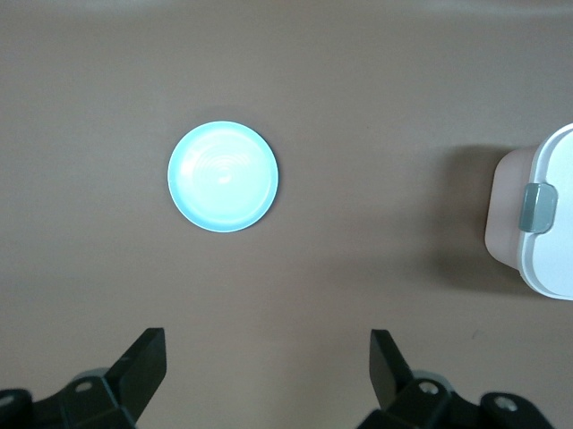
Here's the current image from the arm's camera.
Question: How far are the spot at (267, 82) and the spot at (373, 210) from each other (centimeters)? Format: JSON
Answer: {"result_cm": 28.5}

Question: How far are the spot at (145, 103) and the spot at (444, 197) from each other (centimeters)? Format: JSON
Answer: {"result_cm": 54.1}

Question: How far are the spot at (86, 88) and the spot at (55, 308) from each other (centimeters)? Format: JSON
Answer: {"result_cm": 39.6}

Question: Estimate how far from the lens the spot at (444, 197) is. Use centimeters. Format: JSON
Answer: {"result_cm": 60.3}

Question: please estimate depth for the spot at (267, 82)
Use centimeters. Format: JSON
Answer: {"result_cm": 58.6}

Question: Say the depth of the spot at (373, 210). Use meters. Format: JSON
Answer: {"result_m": 0.606}

